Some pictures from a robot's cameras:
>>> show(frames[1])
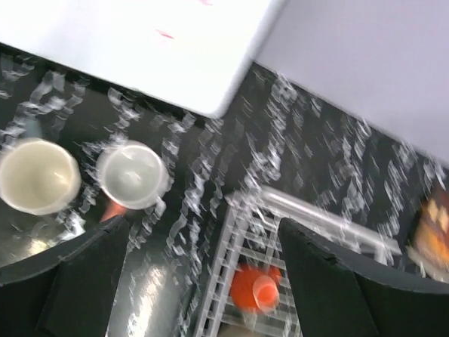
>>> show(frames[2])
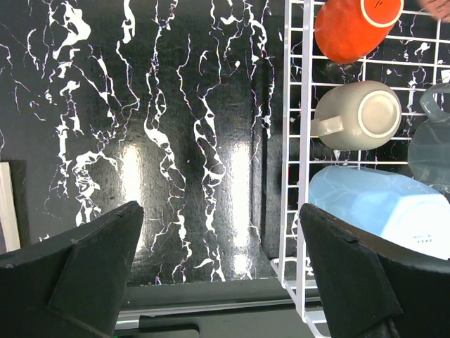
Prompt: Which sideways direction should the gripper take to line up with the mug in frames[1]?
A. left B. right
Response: A.

